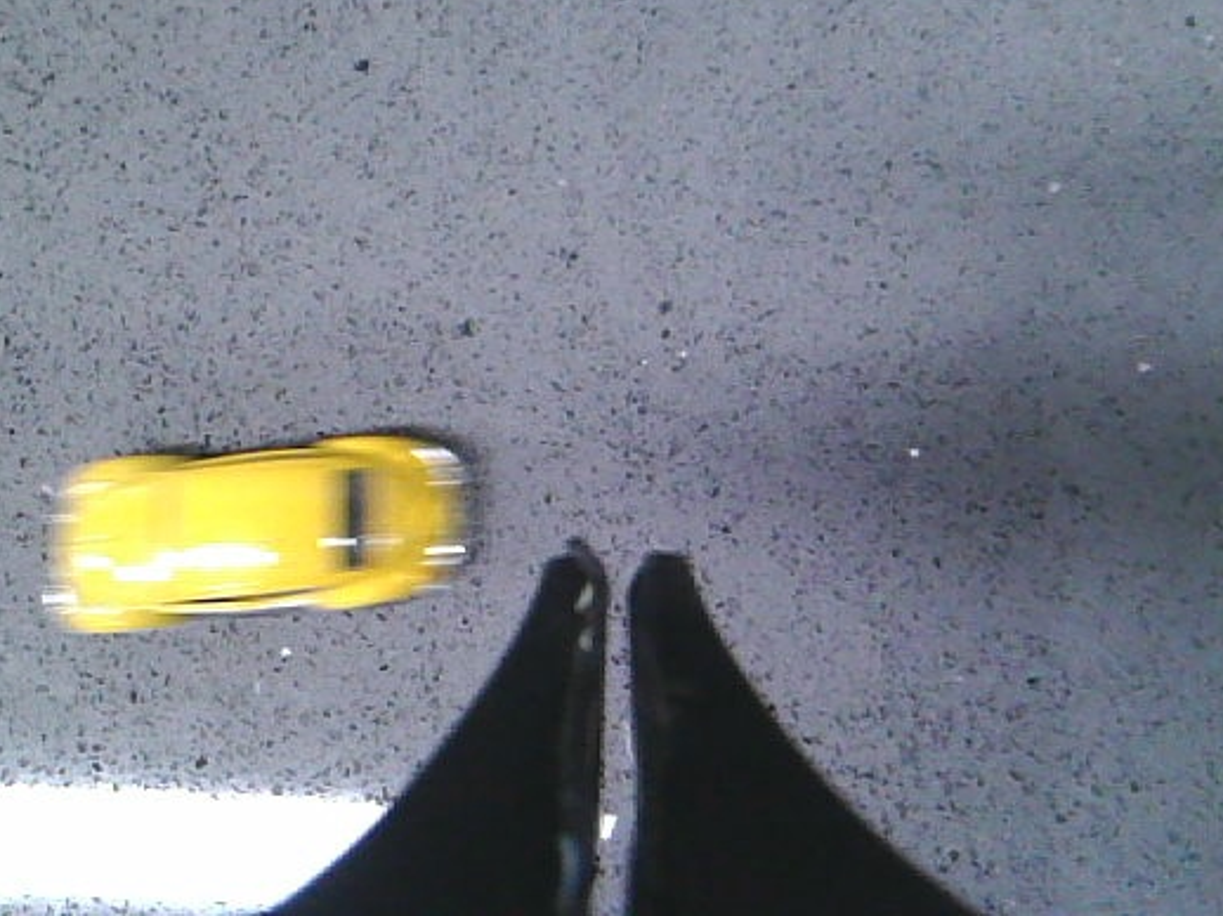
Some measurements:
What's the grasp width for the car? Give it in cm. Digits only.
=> 4.3
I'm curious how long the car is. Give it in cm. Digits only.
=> 12.1
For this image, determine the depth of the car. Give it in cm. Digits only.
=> 31.1
